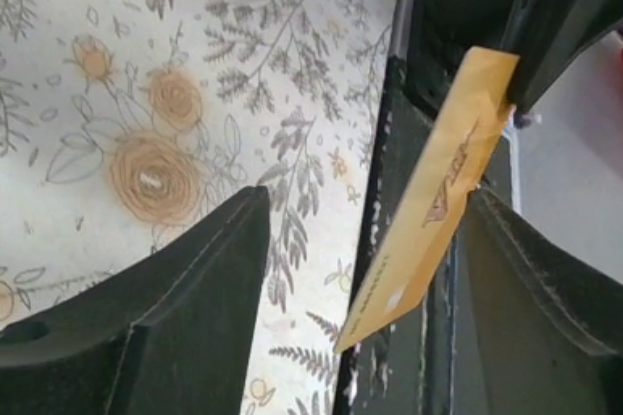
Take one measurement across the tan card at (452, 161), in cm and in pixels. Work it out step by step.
Actual size ~ 8.1 cm
Endpoints: (376, 330), (501, 54)
Size in the image = sqrt((501 - 376)**2 + (330 - 54)**2) = 303 px
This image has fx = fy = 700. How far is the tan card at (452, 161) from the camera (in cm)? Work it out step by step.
Distance = focal length * actual size / size in the image = 700 * 8.1 / 303 = 18.7 cm
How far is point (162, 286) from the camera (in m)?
0.089
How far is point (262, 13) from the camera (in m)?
0.376
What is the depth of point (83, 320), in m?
0.077
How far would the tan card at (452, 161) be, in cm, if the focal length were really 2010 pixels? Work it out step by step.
Distance = focal length * actual size / size in the image = 2010 * 8.1 / 303 = 53.7 cm
